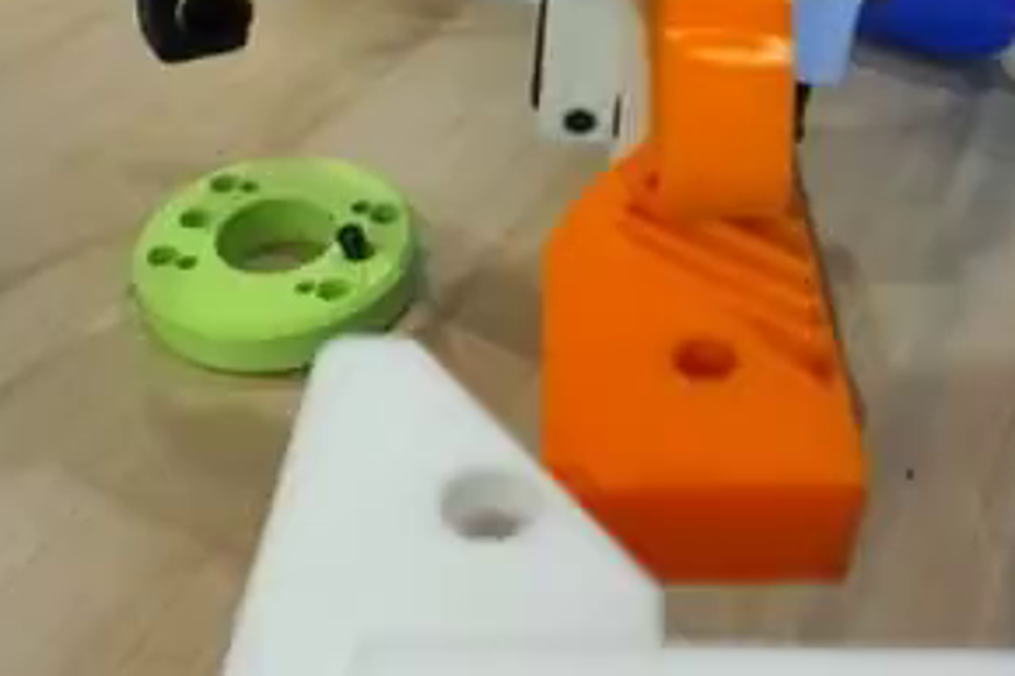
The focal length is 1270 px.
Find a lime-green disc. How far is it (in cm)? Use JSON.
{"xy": [271, 267], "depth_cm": 42.2}
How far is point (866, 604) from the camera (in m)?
0.33
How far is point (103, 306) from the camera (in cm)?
40.8
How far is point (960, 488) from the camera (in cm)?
36.5
